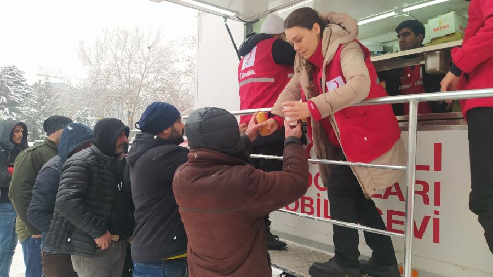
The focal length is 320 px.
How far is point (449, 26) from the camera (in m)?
2.568
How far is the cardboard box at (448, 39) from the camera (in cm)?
257.0
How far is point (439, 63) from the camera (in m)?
2.598
